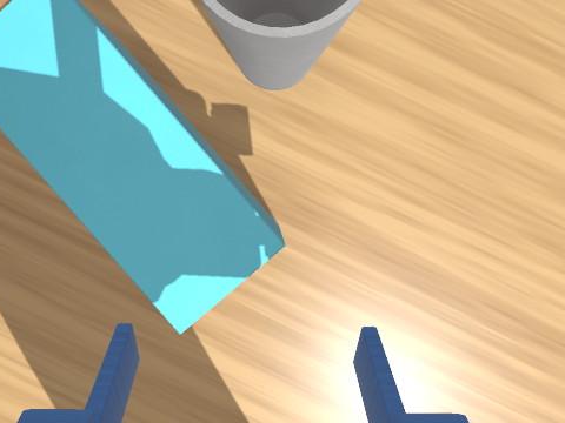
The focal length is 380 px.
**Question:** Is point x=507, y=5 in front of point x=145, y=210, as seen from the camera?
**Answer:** no

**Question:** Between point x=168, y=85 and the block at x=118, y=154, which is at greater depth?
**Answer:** point x=168, y=85

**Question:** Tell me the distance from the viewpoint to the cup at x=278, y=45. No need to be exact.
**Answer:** 129 millimeters

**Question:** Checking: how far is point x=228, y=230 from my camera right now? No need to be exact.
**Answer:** 147 millimeters

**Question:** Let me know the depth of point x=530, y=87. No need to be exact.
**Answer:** 231 millimeters

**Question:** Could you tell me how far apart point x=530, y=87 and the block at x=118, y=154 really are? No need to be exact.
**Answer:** 227 millimeters

